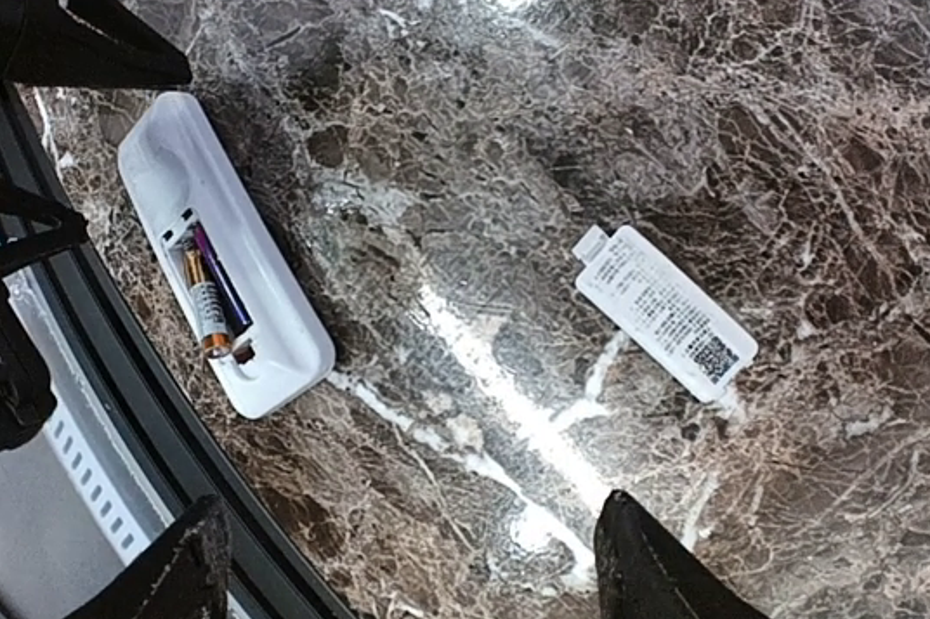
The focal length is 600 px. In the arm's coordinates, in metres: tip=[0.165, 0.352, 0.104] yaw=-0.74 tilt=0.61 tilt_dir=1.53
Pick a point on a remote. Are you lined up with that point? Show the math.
Remote: at (224, 255)
Going straight down, the gripper lands at: (536, 393)
Gap right in the image ≈ -0.108 m
Gap up in the image ≈ 0.042 m
Image right, in the arm's axes = (cos(yaw), sin(yaw)) = (cos(-0.74), sin(-0.74)) = (0.738, -0.674)
Image up, in the arm's axes = (-sin(yaw), cos(yaw)) = (0.674, 0.738)
Move = gap right * image right + gap up * image up = -0.108 * (0.738, -0.674) + 0.042 * (0.674, 0.738) = (-0.051, 0.104) m
Target = tip + move = (0.165, 0.352) + (-0.051, 0.104) = (0.114, 0.456) m
Length of the move = sqrt((-0.051)^2 + 0.104^2) = 0.116 m
Lined up (within 0.02 m)? 0.116 >= 0.02, so no
